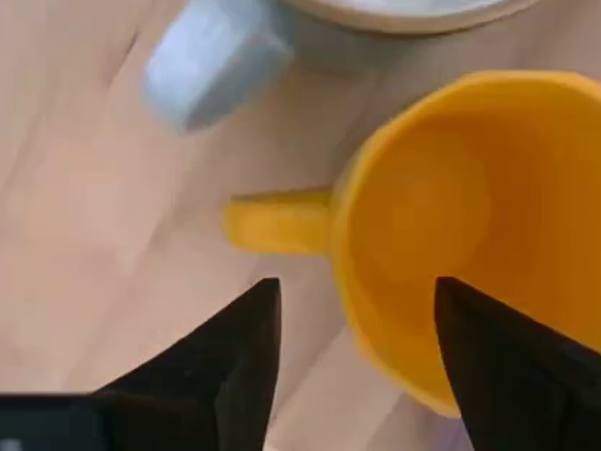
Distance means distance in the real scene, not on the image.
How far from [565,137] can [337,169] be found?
0.092 metres

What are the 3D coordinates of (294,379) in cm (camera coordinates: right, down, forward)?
(-0.2, 7.1, 21.7)

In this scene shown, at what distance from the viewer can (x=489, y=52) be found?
0.193 m

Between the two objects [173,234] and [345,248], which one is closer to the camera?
[345,248]

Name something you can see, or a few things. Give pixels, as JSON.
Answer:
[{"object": "handle", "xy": [273, 222]}]

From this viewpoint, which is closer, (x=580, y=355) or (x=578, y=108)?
(x=580, y=355)

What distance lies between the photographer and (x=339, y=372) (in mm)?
217

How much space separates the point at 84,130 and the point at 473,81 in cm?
16.1

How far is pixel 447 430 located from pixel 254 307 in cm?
17.7

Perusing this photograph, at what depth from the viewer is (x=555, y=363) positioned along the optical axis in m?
0.065

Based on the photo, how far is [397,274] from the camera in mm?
206

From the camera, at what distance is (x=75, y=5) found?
18.9 centimetres

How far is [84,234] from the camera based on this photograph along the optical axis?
0.205 meters

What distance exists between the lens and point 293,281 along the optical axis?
0.687 feet

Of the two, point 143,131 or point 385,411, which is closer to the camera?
point 143,131

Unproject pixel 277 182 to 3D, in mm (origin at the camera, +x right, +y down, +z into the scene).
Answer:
(-10, -19, 202)

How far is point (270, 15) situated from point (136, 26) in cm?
12.4

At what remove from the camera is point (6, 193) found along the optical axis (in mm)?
202
